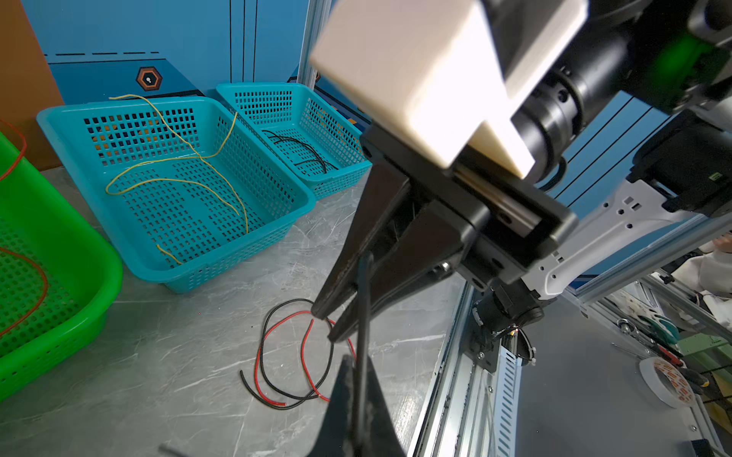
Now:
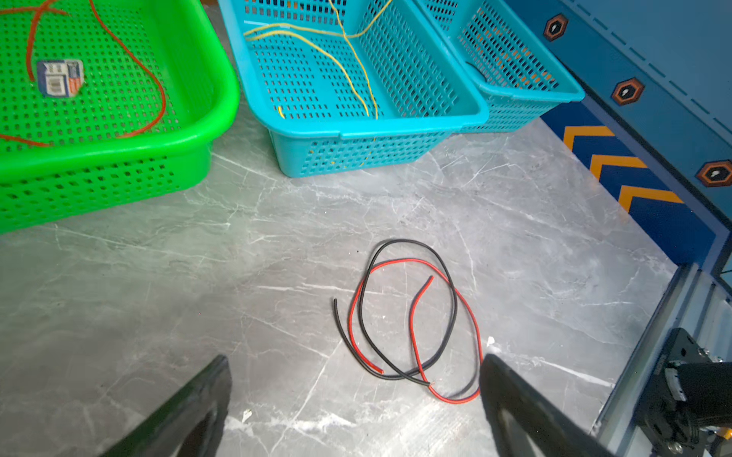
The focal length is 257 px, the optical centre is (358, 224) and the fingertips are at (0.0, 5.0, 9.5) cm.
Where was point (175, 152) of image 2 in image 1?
[81, 331]
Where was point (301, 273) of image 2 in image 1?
[209, 364]
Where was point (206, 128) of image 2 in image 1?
[102, 302]
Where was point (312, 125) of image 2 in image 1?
[192, 262]
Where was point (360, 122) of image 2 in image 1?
[230, 243]
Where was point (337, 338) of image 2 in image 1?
[249, 398]
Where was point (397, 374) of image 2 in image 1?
[299, 400]
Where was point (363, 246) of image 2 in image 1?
[256, 321]
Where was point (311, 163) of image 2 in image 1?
[196, 278]
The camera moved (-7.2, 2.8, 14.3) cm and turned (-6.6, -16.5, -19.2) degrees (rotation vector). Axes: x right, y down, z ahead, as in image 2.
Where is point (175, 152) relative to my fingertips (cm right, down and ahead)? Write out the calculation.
Same point in image 1: (81, 331)
Lens distortion: small, but non-square pixels can throw off triangulation
Depth by eye ≈ 17.1 cm
Right of the camera ≈ -12.2 cm
Down from the camera ≈ -4.5 cm
From the fingertips = (right, down, depth) - fingertips = (-12.2, -4.5, 17.1) - (0.0, 5.0, 9.5) = (-12.2, -9.5, 7.6) cm
Between the fingers? no
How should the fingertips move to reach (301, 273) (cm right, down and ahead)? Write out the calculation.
Same point in image 1: (209, 364)
Lens distortion: small, but non-square pixels can throw off triangulation
Depth by eye ≈ 25.0 cm
Right of the camera ≈ -5.5 cm
Down from the camera ≈ 4.5 cm
From the fingertips = (right, down, depth) - fingertips = (-5.5, 4.5, 25.0) - (0.0, 5.0, 9.5) = (-5.5, -0.5, 15.5) cm
Between the fingers? no
